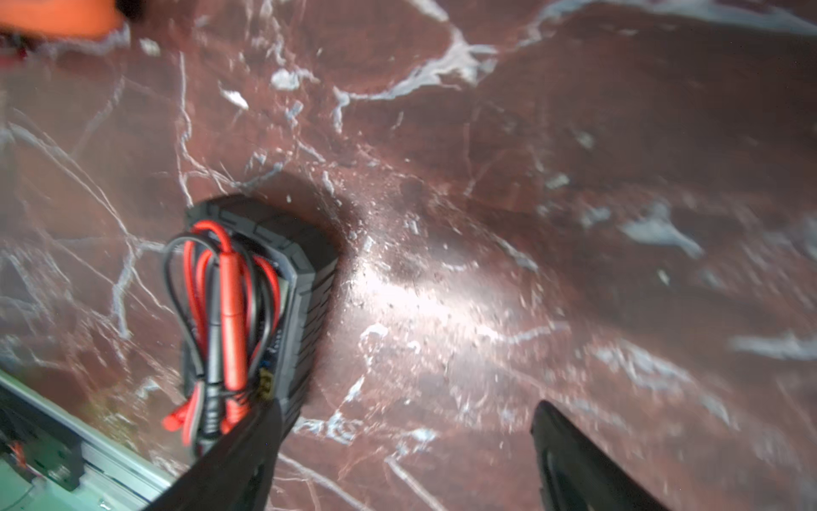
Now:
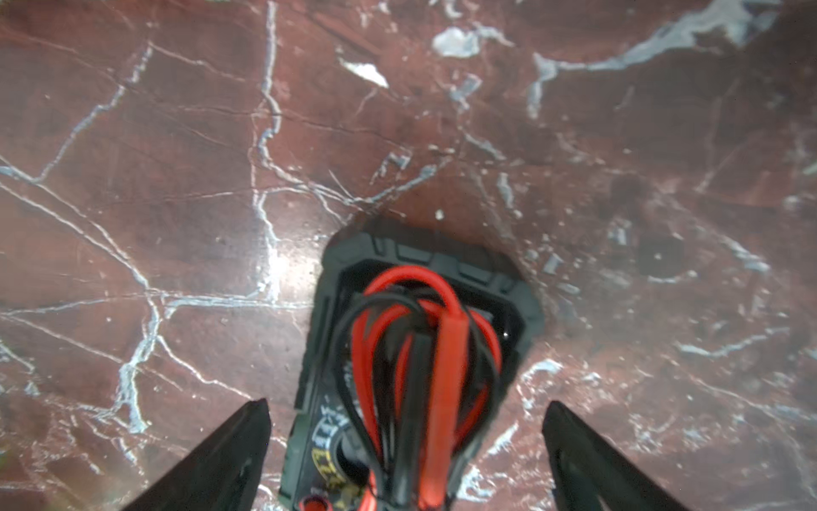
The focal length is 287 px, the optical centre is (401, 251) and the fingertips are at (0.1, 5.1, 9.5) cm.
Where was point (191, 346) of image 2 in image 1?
[150, 278]
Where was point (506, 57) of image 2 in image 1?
[316, 89]
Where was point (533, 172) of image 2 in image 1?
[345, 172]
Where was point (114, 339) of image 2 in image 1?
[109, 267]
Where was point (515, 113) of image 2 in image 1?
[327, 128]
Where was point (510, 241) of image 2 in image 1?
[337, 223]
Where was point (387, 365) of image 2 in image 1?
[205, 287]
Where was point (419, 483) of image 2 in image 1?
[224, 371]
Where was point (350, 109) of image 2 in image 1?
[228, 122]
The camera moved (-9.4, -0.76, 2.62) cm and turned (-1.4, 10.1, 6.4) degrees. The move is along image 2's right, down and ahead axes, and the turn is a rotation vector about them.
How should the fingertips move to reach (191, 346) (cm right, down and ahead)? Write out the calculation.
In image 1: (150, 278)
Lens distortion: small
Corrected for the turn = (150, 278) rotated by (1.4, -10.1, -6.4) degrees = (50, 312)
Parallax in x = 50 - 191 = -141 px
Pixels from centre = 50 - 401 = -351 px
Depth = (focal length * move right - pixels from centre * move ahead) / parallax = (287 * (-9.4) - (-351) * 2.62) / (-141) = (-2697.8 - (-919.62)) / (-141) = -1778.18 / (-141) = 12.6 cm
Right of the camera ≈ -9.2 cm
Down from the camera ≈ 3.9 cm
Offset = (right, down, depth) - fingertips = (-9.2, 3.9, 12.6) - (0.1, 5.1, 9.5) = (-9.3, -1.2, 3.1) cm
Between the fingers? no
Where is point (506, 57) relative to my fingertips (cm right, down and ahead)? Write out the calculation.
In image 1: (316, 89)
Lens distortion: small
Corrected for the turn = (316, 89) rotated by (1.4, -10.1, -6.4) degrees = (235, 81)
Parallax in x = 235 - 506 = -271 px
Pixels from centre = 235 - 401 = -166 px
Depth = (focal length * move right - pixels from centre * move ahead) / parallax = (287 * (-9.4) - (-166) * 2.62) / (-271) = (-2697.8 - (-434.92)) / (-271) = -2262.88 / (-271) = 8.4 cm
Right of the camera ≈ 3.1 cm
Down from the camera ≈ -5.3 cm
Offset = (right, down, depth) - fingertips = (3.1, -5.3, 8.4) - (0.1, 5.1, 9.5) = (3.0, -10.4, -1.1) cm
Between the fingers? no
